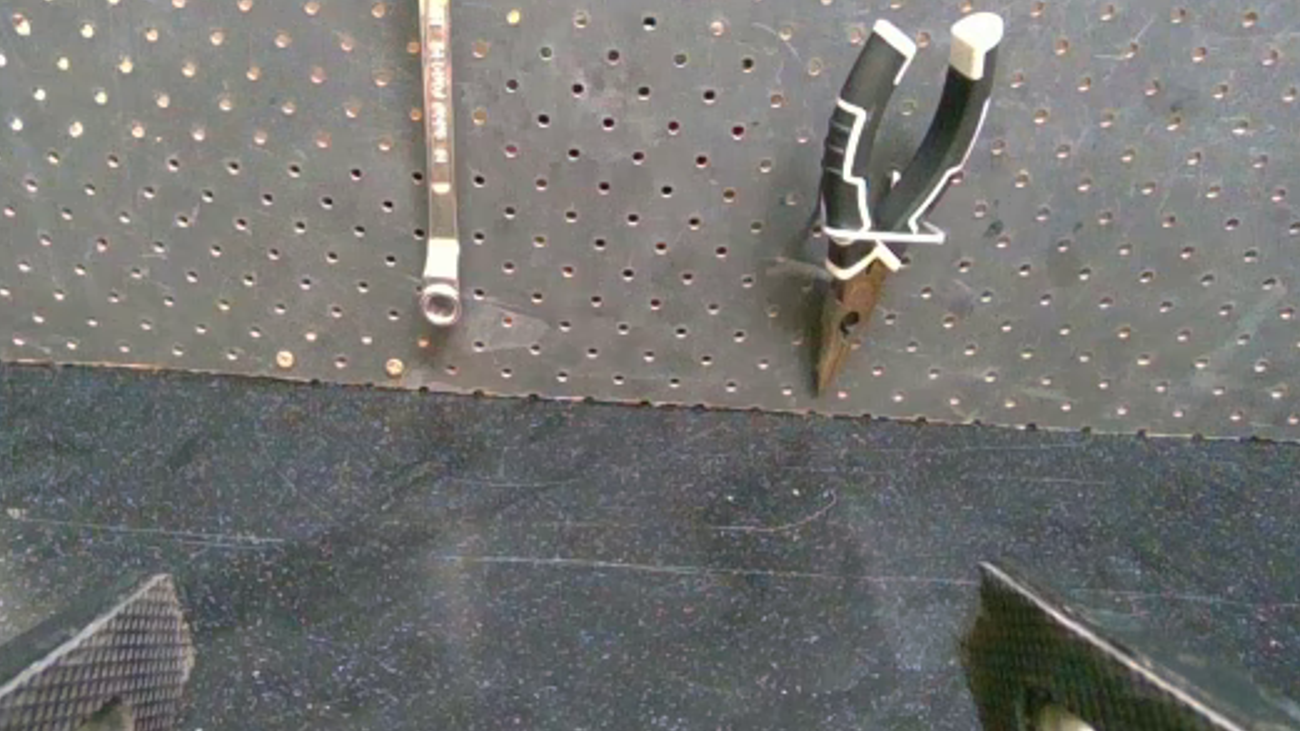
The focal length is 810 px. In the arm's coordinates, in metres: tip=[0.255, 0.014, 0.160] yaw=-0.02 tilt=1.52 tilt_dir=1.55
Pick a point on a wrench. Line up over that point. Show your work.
Wrench: at (435, 93)
Spot straight below the gripper: below the image
Offset right in the image: about -0.060 m
Offset up in the image: about 0.241 m
Image right, in the arm's axes = (cos(yaw), sin(yaw)) = (cos(-0.02), sin(-0.02)) = (1.000, -0.020)
Image up, in the arm's axes = (-sin(yaw), cos(yaw)) = (0.020, 1.000)
Move = offset right * image right + offset up * image up = -0.060 * (1.000, -0.020) + 0.241 * (0.020, 1.000) = (-0.055, 0.242) m
Goal = tip + move = (0.255, 0.014) + (-0.055, 0.242) = (0.200, 0.256) m
Length of the move = sqrt((-0.055)^2 + 0.242^2) = 0.248 m
Already lined up (within 0.02 m)? 0.248 >= 0.02, so no
